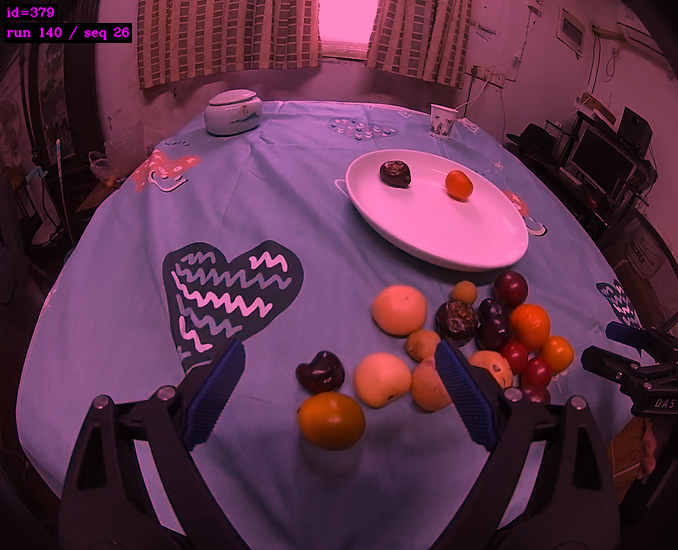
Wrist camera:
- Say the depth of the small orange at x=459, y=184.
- Around 33.4 centimetres
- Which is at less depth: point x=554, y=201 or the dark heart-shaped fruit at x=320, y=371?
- The dark heart-shaped fruit at x=320, y=371
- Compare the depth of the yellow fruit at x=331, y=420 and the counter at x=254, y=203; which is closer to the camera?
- The yellow fruit
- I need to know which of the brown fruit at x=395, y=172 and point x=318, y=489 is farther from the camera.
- The brown fruit at x=395, y=172
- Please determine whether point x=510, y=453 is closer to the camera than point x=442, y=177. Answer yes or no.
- Yes
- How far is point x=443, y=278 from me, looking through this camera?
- Around 25.4 centimetres
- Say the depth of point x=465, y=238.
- Around 29.5 centimetres
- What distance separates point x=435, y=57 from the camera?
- Around 74.6 centimetres
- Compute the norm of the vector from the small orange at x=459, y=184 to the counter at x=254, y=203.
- Around 28.3 centimetres
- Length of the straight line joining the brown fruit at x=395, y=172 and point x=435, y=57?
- Around 89.9 centimetres
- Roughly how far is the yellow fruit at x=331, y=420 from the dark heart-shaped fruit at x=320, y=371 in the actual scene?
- Around 3.7 centimetres
